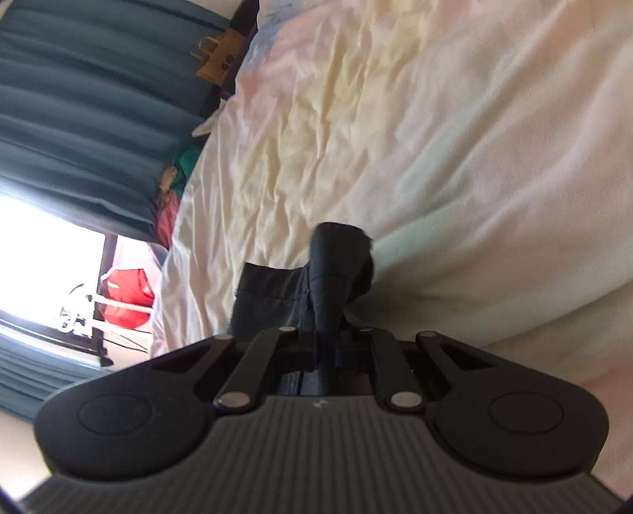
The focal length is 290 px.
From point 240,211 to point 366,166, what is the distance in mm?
236

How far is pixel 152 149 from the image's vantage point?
4.605ft

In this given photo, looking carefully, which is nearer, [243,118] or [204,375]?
[204,375]

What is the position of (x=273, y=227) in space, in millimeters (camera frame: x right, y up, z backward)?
(-52, 22, -308)

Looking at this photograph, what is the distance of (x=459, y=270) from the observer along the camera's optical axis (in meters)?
0.131

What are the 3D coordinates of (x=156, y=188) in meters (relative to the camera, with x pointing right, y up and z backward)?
(-0.918, 0.332, -1.428)

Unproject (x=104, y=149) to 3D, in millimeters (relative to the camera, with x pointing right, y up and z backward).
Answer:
(-1202, 544, -1233)

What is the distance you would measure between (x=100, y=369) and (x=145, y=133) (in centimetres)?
151.4

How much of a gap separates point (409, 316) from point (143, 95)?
178.1 centimetres

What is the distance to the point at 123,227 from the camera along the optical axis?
122.2 cm

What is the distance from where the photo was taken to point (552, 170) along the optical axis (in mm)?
96

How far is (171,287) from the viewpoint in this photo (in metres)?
0.529

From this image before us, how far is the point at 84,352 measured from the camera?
146.7cm

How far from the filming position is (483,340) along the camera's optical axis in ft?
0.370

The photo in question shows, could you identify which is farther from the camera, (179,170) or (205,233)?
(179,170)

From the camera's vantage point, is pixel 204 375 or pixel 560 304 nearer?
pixel 204 375

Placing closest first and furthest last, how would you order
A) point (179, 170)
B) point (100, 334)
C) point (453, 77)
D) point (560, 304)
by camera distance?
point (560, 304)
point (453, 77)
point (179, 170)
point (100, 334)

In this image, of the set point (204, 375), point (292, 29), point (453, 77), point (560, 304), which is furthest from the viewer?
point (292, 29)

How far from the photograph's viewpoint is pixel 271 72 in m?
0.443

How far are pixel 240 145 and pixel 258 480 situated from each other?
19.17 inches

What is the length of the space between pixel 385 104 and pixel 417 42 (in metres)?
0.061

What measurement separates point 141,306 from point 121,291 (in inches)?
5.01

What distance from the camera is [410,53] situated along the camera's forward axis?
187mm
